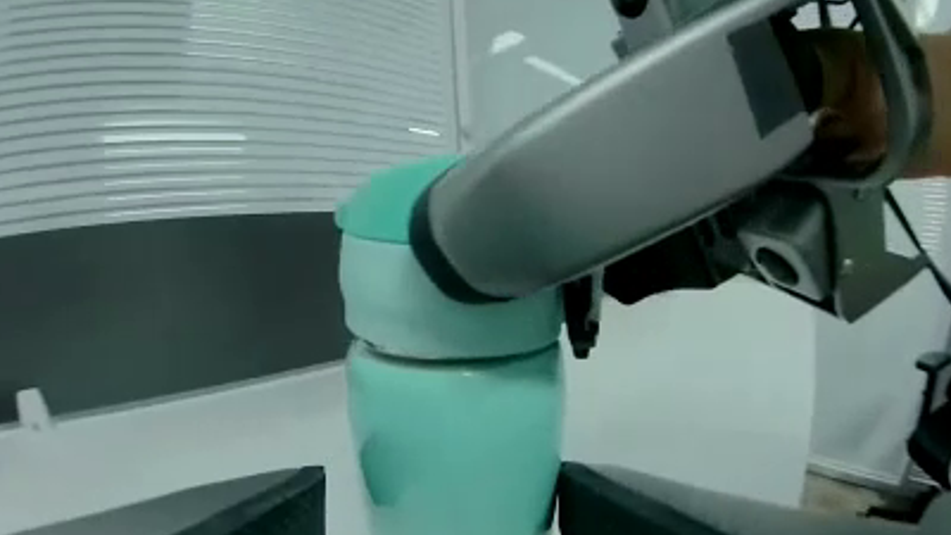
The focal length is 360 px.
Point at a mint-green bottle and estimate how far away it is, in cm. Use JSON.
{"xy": [455, 393], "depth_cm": 7.6}
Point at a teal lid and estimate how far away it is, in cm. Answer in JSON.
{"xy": [376, 215], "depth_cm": 7.3}
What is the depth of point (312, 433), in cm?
38.3
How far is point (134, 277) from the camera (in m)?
0.384
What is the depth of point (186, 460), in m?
0.314
